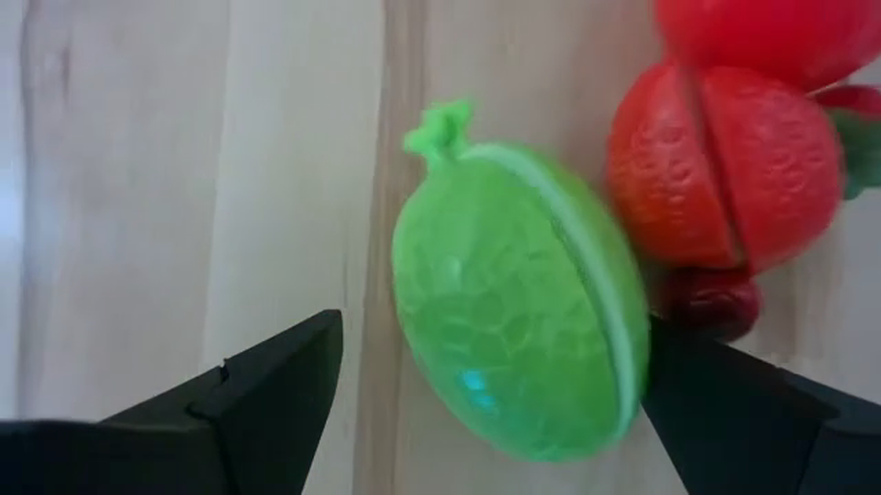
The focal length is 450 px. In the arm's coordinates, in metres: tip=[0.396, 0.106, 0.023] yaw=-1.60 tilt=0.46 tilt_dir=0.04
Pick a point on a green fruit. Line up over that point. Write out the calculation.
Green fruit: at (516, 337)
Spot straight below the gripper: (485, 329)
Error right in the picture ≈ 0.005 m
Error up in the picture ≈ -0.001 m
Picture right, in the arm's axes = (cos(yaw), sin(yaw)) = (cos(-1.60), sin(-1.60)) = (-0.029, -1.000)
Picture up, in the arm's axes = (-sin(yaw), cos(yaw)) = (1.000, -0.029)
Move = error right × picture right + error up × picture up = 0.005 × (-0.029, -1.000) + (-0.001) × (1.000, -0.029) = (-0.001, -0.005) m
Target = tip + move = (0.396, 0.106) + (-0.001, -0.005) = (0.395, 0.101) m
Length of the move = √((-0.001)² + (-0.005)²) = 0.005 m
Lined up before moving (within 0.02 m)? 0.005 < 0.02, so yes
